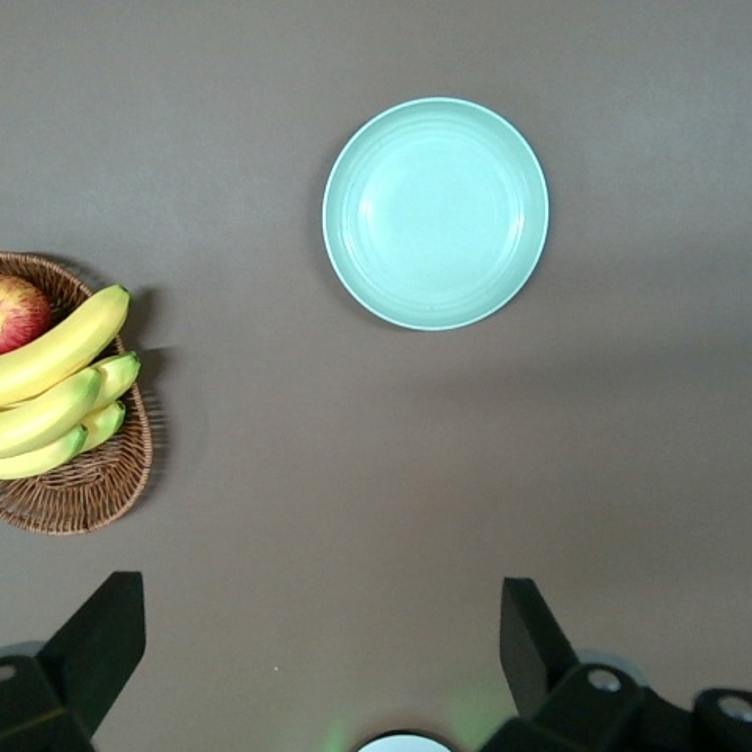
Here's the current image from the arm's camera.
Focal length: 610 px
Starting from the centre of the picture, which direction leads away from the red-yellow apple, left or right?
Right.
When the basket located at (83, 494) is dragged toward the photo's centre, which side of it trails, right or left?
Left.
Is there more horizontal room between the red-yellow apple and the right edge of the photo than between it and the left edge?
Yes.
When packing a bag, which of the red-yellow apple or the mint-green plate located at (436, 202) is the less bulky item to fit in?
The red-yellow apple.
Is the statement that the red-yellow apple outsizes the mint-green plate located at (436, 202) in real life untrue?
Yes.
